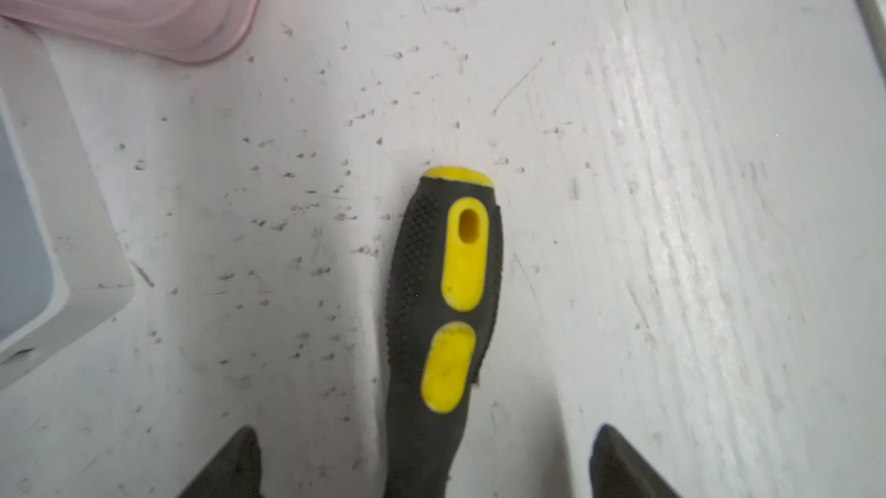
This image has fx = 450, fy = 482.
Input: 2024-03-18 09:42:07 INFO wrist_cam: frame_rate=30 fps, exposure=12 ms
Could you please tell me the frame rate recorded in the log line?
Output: The recorded frame rate is 30 fps.
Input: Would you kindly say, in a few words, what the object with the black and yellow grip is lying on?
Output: A scuffed white surface.
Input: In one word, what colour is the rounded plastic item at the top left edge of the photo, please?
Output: Pink.
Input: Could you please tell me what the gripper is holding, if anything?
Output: The gripper doesn't appear to be holding anything.
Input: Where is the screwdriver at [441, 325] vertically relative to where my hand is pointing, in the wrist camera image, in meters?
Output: 0.019 up
